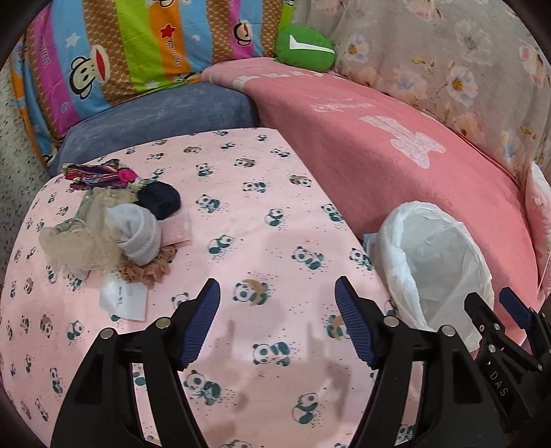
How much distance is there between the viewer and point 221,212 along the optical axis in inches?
10.93

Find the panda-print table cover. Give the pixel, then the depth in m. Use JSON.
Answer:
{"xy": [262, 214], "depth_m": 0.283}

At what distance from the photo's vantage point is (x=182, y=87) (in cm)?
75.6

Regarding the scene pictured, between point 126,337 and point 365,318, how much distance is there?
0.102 metres

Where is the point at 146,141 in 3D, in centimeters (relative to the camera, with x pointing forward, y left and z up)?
(49.9, 37.5, 23.8)

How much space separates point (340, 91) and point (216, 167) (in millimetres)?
614

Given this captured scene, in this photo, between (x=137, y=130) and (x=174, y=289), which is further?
(x=137, y=130)

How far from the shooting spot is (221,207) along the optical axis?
0.930 feet

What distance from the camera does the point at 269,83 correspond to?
2.010ft

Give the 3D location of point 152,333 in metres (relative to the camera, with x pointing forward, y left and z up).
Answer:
(0.064, 0.048, -0.042)

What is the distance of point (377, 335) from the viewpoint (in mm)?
68

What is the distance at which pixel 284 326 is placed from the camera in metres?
0.191

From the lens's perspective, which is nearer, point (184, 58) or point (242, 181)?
point (242, 181)

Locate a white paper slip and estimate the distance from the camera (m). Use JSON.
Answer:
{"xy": [124, 300], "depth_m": 0.171}

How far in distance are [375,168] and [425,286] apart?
0.945ft

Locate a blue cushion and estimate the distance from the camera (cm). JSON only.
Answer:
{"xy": [165, 114], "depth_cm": 54.0}

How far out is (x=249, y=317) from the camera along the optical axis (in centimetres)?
19.3

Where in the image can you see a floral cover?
(448,69)

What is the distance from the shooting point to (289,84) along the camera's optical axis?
0.623m

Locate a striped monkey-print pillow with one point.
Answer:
(121, 52)

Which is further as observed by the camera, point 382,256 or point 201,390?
point 382,256

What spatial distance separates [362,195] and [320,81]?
0.592m
